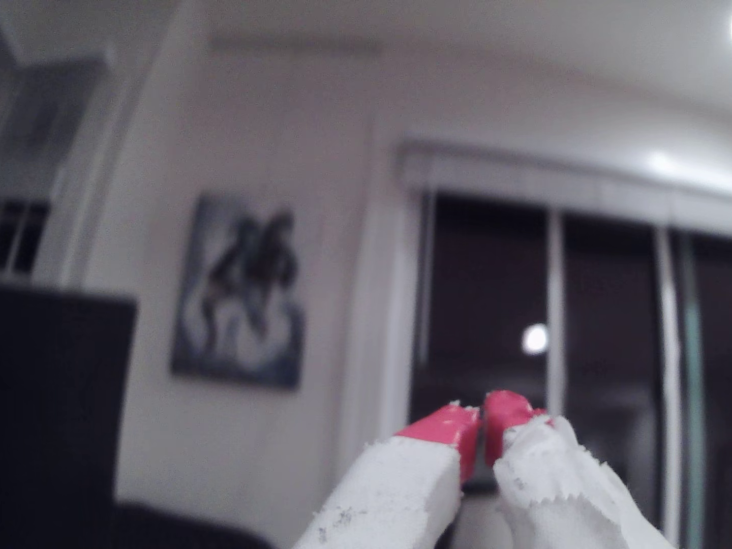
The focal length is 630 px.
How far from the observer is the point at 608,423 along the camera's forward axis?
1.851m

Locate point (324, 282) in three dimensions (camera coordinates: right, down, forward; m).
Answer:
(-0.132, 0.026, 1.994)

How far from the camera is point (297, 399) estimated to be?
1871 millimetres

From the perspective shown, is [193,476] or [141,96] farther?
[141,96]

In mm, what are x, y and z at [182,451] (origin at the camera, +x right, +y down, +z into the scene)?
(-590, 549, 1822)

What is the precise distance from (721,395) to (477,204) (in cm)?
110.7

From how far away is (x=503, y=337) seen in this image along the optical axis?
1.962m

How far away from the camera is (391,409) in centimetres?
183.8

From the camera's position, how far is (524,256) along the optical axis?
80.67 inches

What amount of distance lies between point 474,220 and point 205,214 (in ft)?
3.038

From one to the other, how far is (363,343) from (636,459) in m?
0.961

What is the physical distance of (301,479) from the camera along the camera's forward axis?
1781 mm

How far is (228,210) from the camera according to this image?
2.104 metres

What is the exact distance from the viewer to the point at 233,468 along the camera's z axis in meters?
1.801

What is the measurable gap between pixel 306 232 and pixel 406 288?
38.1cm

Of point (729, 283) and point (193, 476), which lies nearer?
point (193, 476)

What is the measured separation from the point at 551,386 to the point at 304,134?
1211 mm

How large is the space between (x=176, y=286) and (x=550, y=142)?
1390 millimetres

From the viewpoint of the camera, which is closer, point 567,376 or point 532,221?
point 567,376

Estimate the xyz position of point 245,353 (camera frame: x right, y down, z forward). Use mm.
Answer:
(-381, 245, 1930)

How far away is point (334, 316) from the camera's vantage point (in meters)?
1.954
